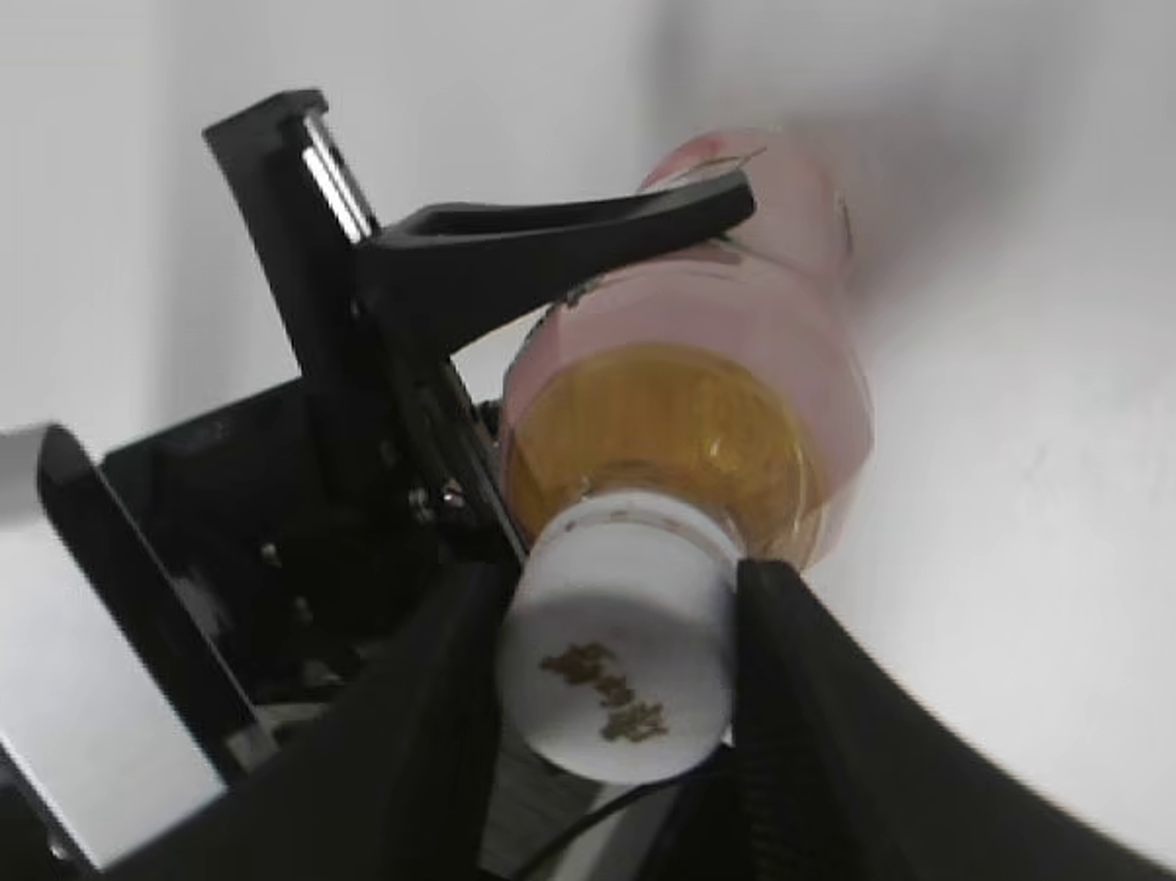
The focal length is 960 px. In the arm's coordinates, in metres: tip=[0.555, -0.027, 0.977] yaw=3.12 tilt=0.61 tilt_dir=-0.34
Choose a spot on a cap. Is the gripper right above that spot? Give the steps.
Cap: at (615, 662)
Where the gripper would land: (621, 635)
Error right in the picture ≈ 0.001 m
Error up in the picture ≈ -0.001 m
Picture right, in the arm's axes = (cos(yaw), sin(yaw)) = (cos(3.12), sin(3.12)) = (-1.000, 0.022)
Picture up, in the arm's axes = (-sin(yaw), cos(yaw)) = (-0.022, -1.000)
Move = error right * picture right + error up * picture up = 0.001 * (-1.000, 0.022) + (-0.001) * (-0.022, -1.000) = (-0.001, 0.001) m
Goal = tip + move = (0.555, -0.027) + (-0.001, 0.001) = (0.554, -0.026) m
Distance to move = sqrt((-0.001)^2 + 0.001^2) = 0.001 m
Lined up (within 0.02 m)? 0.001 < 0.02, so yes
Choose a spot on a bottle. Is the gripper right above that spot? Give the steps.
Bottle: at (683, 439)
Where the gripper would land: (621, 635)
Error right in the picture ≈ -0.009 m (as if seen from straight overhead; perspective puts the point's pixel right of the landing spot)
Error up in the picture ≈ 0.018 m
Picture right, in the arm's axes = (cos(yaw), sin(yaw)) = (cos(3.12), sin(3.12)) = (-1.000, 0.022)
Picture up, in the arm's axes = (-sin(yaw), cos(yaw)) = (-0.022, -1.000)
Move = error right * picture right + error up * picture up = -0.009 * (-1.000, 0.022) + 0.018 * (-0.022, -1.000) = (0.009, -0.018) m
Goal = tip + move = (0.555, -0.027) + (0.009, -0.018) = (0.564, -0.045) m
Distance to move = sqrt(0.009^2 + (-0.018)^2) = 0.02012 m
Lined up (within 0.02 m)? 0.02012 >= 0.02, so no
